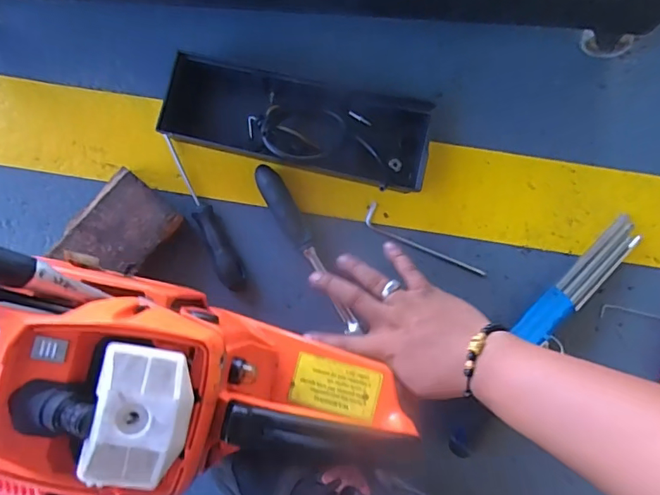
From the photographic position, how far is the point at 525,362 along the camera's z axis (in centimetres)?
37.9

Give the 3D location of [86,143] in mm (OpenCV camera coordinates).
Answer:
(-274, -117, 548)

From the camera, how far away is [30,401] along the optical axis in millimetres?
294

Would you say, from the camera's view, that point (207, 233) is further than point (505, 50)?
No

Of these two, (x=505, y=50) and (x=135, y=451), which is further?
(x=505, y=50)

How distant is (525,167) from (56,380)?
0.501 metres

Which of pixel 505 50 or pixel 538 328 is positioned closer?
pixel 538 328

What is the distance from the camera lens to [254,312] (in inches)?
20.58

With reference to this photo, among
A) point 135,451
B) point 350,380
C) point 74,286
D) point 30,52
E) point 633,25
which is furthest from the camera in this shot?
point 30,52

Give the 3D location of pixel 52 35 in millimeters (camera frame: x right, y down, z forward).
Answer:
(-319, -244, 559)

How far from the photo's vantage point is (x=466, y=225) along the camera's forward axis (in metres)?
0.559

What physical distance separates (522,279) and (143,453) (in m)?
0.417

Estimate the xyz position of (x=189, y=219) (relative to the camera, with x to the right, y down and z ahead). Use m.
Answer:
(-0.152, -0.030, 0.531)

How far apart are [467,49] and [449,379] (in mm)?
379

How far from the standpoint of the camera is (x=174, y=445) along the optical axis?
0.999 feet

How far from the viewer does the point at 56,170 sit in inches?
21.36

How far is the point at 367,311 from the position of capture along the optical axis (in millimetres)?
460

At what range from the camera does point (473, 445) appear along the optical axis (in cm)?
50.9

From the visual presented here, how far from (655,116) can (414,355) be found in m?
0.418

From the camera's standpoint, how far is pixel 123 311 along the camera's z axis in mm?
322

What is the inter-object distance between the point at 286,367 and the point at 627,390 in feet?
0.846

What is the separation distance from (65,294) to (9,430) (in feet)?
0.288

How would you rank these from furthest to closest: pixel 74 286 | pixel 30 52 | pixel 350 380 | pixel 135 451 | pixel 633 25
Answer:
pixel 30 52, pixel 633 25, pixel 350 380, pixel 74 286, pixel 135 451
